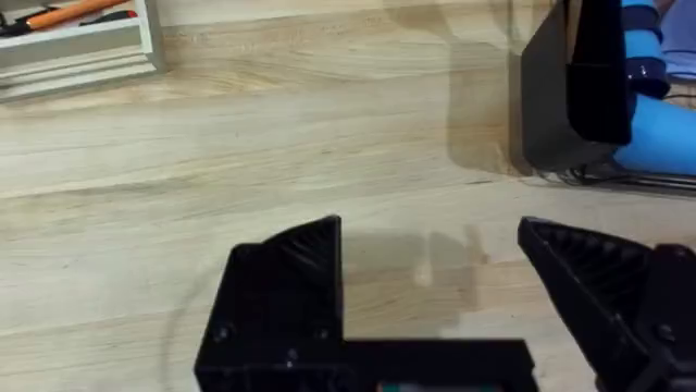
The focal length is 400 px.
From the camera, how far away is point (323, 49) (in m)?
0.479

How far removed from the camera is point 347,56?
1.571 feet

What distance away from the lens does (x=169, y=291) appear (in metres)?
0.408

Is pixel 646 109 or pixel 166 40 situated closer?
pixel 646 109

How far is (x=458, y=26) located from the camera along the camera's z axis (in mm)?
497

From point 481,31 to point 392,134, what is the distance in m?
0.183

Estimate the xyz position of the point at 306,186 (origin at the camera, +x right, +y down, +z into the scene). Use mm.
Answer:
(-43, -15, 440)

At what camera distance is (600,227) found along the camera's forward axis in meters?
0.450

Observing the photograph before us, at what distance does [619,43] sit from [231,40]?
40.3 centimetres

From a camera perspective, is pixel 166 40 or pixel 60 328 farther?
pixel 166 40

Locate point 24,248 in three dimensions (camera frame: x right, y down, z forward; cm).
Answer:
(-33.0, 5.0, 40.8)

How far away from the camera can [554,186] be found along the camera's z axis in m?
0.458

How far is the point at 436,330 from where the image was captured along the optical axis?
0.415m

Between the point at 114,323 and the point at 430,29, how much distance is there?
48.6cm

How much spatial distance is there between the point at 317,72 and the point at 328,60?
0.071 ft

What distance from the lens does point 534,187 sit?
45.6cm

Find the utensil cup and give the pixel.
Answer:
[571,88]
